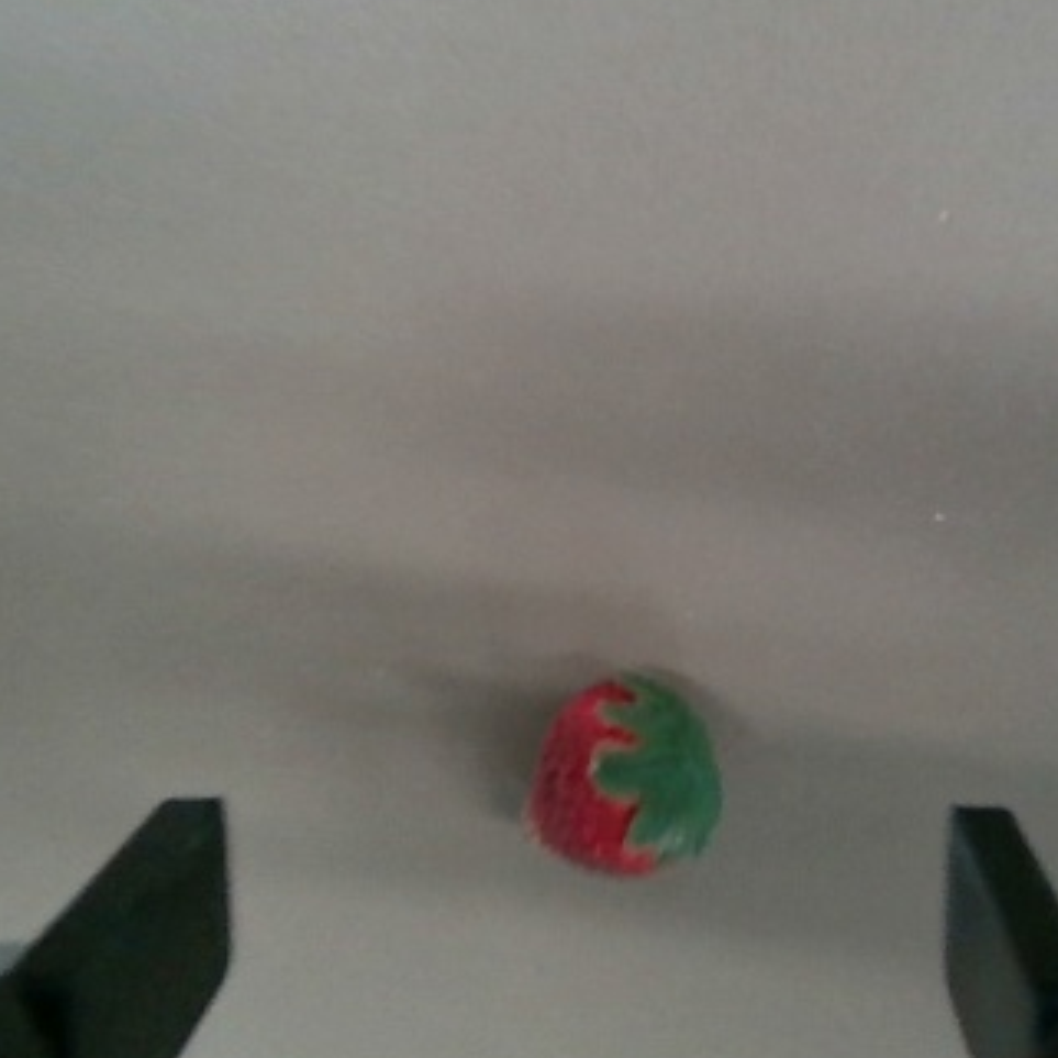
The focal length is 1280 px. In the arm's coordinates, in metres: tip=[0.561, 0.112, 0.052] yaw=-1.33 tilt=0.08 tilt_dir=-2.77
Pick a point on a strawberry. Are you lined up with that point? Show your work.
Strawberry: pixel (627, 776)
Where the gripper would land: (610, 709)
Gap right in the image ≈ 0.003 m
Gap up in the image ≈ -0.007 m
Image right, in the arm's axes = (cos(yaw), sin(yaw)) = (cos(-1.33), sin(-1.33)) = (0.238, -0.971)
Image up, in the arm's axes = (-sin(yaw), cos(yaw)) = (0.971, 0.238)
Move = gap right × image right + gap up × image up = 0.003 × (0.238, -0.971) + (-0.007) × (0.971, 0.238) = (-0.006, -0.005) m
New position = tip + move = (0.561, 0.112) + (-0.006, -0.005) = (0.555, 0.107) m
Distance to move = √((-0.006)² + (-0.005)²) = 0.008 m
Lined up (within 0.02 m)? 0.008 < 0.02, so yes
